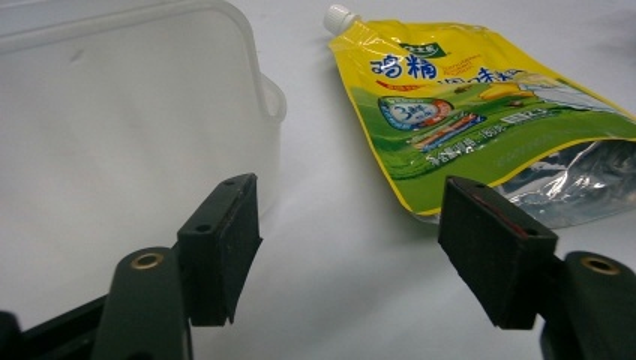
Question: Compute the depth of the pouch @ (480, 113) in camera coordinates.
Answer: 155 millimetres, roughly.

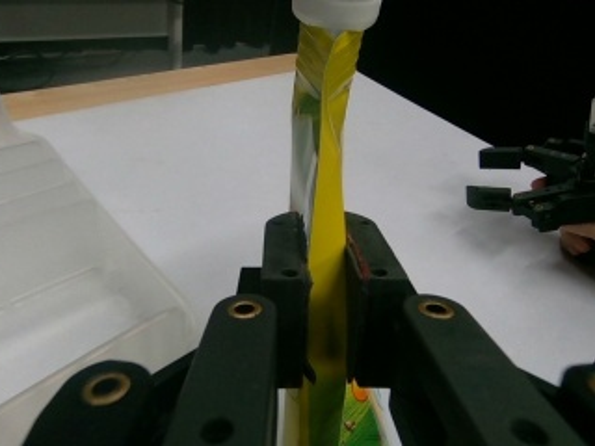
Question: Compute the depth of the pouch @ (326, 186) in camera coordinates.
Answer: 93 millimetres, roughly.

